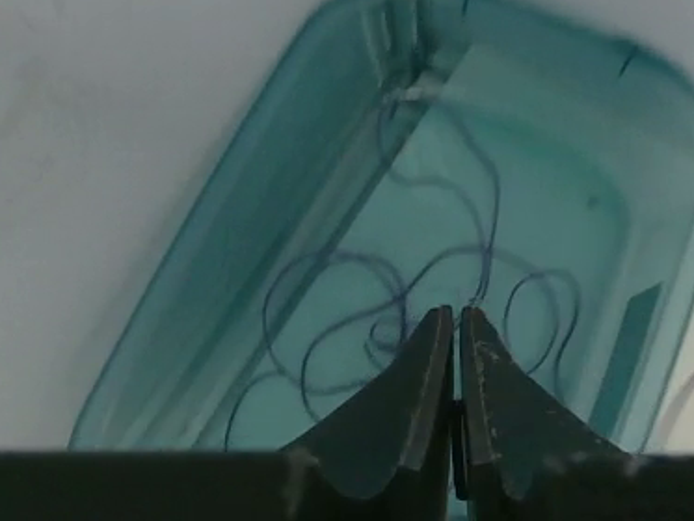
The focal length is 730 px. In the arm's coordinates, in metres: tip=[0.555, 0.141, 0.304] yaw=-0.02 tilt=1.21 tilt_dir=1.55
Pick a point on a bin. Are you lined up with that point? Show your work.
Bin: at (683, 136)
Where the gripper would land if lowered straight down: (432, 438)
Error right in the image: about 0.145 m
Error up in the image: about 0.164 m
Image right, in the arm's axes = (cos(yaw), sin(yaw)) = (cos(-0.02), sin(-0.02)) = (1.000, -0.020)
Image up, in the arm's axes = (-sin(yaw), cos(yaw)) = (0.020, 1.000)
Move = error right * image right + error up * image up = 0.145 * (1.000, -0.020) + 0.164 * (0.020, 1.000) = (0.148, 0.161) m
Target = tip + move = (0.555, 0.141) + (0.148, 0.161) = (0.703, 0.302) m
Length of the move = sqrt(0.148^2 + 0.161^2) = 0.219 m
Lined up (within 0.02 m)? 0.219 >= 0.02, so no
